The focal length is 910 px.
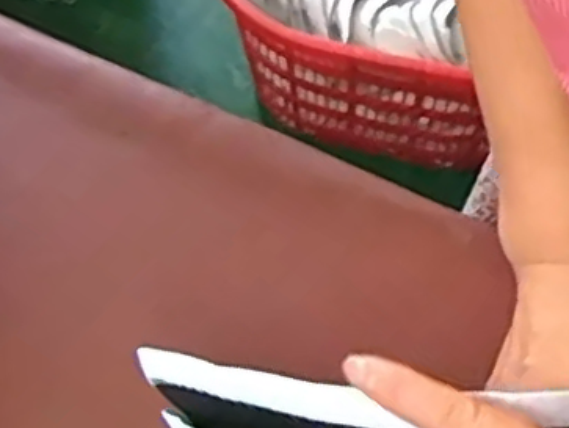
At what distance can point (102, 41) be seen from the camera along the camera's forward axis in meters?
1.612

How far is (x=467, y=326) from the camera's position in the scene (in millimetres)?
524

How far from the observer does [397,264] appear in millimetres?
559

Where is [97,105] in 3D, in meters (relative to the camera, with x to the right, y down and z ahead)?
(-0.131, -0.076, 0.637)

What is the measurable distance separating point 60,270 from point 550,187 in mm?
315

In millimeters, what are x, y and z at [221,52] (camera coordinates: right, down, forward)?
(-107, -275, 1555)

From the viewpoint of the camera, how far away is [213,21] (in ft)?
5.224

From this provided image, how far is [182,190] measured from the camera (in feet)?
1.977

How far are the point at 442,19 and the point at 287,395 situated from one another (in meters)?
0.927

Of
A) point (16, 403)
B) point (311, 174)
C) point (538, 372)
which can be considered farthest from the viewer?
point (311, 174)

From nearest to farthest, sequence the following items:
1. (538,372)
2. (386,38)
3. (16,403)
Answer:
1. (538,372)
2. (16,403)
3. (386,38)

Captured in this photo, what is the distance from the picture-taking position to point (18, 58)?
0.655 meters

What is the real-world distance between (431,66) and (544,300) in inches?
32.63

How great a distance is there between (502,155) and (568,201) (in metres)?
0.036

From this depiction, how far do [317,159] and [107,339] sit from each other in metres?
0.181

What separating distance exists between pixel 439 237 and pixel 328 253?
2.72 inches

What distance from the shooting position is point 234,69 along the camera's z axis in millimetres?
1535

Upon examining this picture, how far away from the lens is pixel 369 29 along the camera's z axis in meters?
1.213

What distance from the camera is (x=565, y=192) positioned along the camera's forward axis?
400 millimetres

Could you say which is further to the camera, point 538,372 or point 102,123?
point 102,123

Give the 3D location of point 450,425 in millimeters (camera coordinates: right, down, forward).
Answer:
(57, 72, 311)

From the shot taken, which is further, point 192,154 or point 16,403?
point 192,154

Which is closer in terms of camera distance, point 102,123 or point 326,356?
point 326,356
